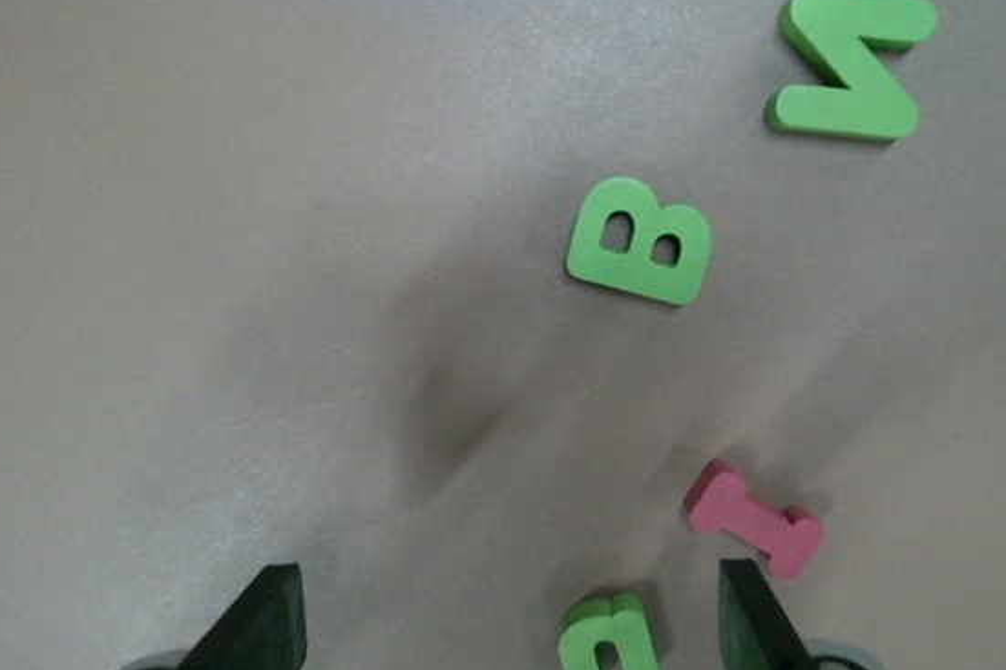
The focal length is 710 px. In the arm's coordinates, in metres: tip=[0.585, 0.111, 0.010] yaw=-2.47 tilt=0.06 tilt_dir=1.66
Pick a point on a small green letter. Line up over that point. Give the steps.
Small green letter: at (601, 621)
Going straight down, the gripper lands at: (518, 538)
Error right in the picture ≈ 0.021 m
Error up in the picture ≈ -0.018 m
Picture right, in the arm's axes = (cos(yaw), sin(yaw)) = (cos(-2.47), sin(-2.47)) = (-0.783, -0.622)
Picture up, in the arm's axes = (-sin(yaw), cos(yaw)) = (0.622, -0.783)
Move = error right × picture right + error up × picture up = 0.021 × (-0.783, -0.622) + (-0.018) × (0.622, -0.783) = (-0.028, 0.001) m
New position = tip + move = (0.585, 0.111) + (-0.028, 0.001) = (0.557, 0.112) m
Length of the move = √((-0.028)² + 0.001²) = 0.028 m
Already lined up (within 0.02 m)? 0.028 ≥ 0.02, so no
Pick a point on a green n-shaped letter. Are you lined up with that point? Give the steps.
Green n-shaped letter: at (833, 28)
Going straight down, the gripper lands at: (518, 538)
Error right in the picture ≈ 0.071 m
Error up in the picture ≈ 0.122 m
Picture right, in the arm's axes = (cos(yaw), sin(yaw)) = (cos(-2.47), sin(-2.47)) = (-0.783, -0.622)
Picture up, in the arm's axes = (-sin(yaw), cos(yaw)) = (0.622, -0.783)
Move = error right × picture right + error up × picture up = 0.071 × (-0.783, -0.622) + 0.122 × (0.622, -0.783) = (0.020, -0.140) m
New position = tip + move = (0.585, 0.111) + (0.020, -0.140) = (0.605, -0.029) m
Length of the move = √(0.020² + (-0.140)²) = 0.141 m
Lined up (within 0.02 m)? 0.141 ≥ 0.02, so no
